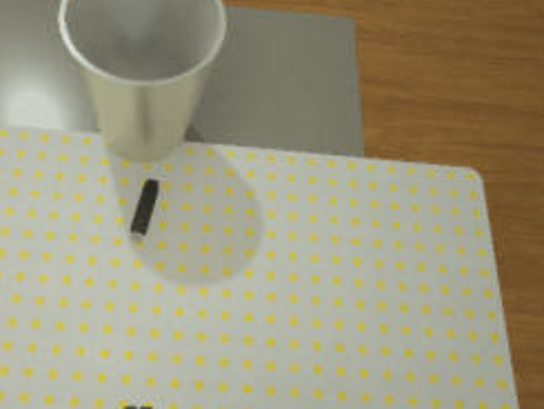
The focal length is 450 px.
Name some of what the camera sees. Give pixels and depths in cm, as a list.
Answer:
- plug [143,210]: 29.8 cm
- cup [143,41]: 31.0 cm

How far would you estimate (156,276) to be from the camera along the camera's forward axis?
28.7 centimetres

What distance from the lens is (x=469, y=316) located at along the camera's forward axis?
1.103 ft

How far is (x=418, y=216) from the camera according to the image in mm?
362

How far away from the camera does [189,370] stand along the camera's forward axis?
0.873 feet

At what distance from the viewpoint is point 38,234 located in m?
0.276

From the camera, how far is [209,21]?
0.278 meters

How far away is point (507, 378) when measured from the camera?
1.061 feet

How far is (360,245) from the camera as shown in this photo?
33.8 centimetres

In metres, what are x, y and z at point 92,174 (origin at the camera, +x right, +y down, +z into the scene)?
(-0.130, -0.021, 0.306)
